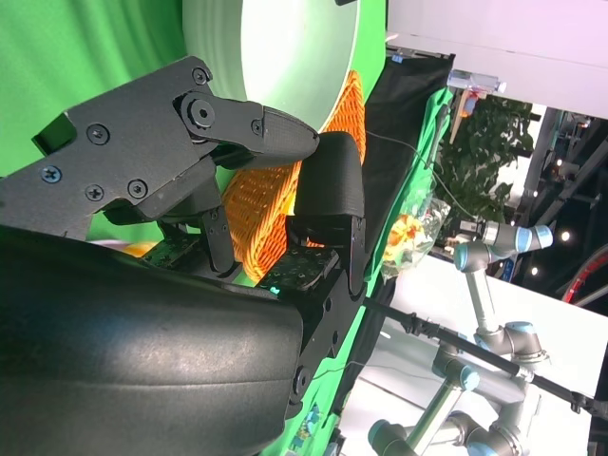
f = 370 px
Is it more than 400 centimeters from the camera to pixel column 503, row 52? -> no
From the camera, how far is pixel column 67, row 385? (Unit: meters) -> 0.061 meters
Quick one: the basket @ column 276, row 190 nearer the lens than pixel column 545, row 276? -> yes
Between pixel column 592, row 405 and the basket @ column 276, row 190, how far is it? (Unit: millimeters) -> 795 millimeters
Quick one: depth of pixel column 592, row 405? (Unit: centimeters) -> 72.7 centimeters
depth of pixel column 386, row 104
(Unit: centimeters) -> 118.0 centimeters
